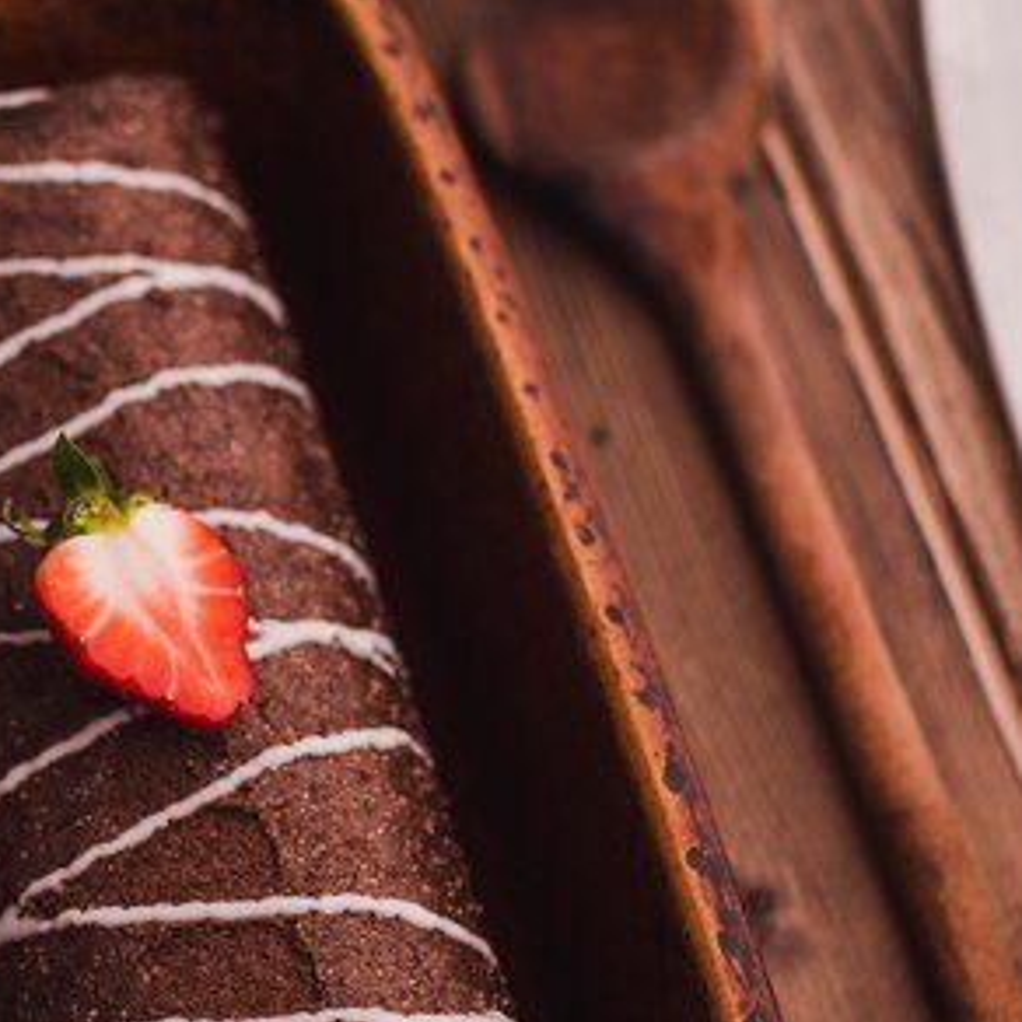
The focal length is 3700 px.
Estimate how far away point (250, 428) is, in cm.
56.5
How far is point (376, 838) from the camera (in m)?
0.540
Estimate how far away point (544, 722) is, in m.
0.562
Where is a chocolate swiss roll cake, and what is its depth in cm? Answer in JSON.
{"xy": [155, 855], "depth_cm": 53.3}
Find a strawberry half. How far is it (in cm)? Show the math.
Location: (141, 593)
Opposite edges: (50, 453), (232, 712)
Size in pixels = √((232 - 50)² + (712 - 453)²) = 317 px
True size ≈ 4.5 cm
Distance from the camera = focal length · true size / size in pixels = 3700 · 4.5 / 317 = 52.5 cm
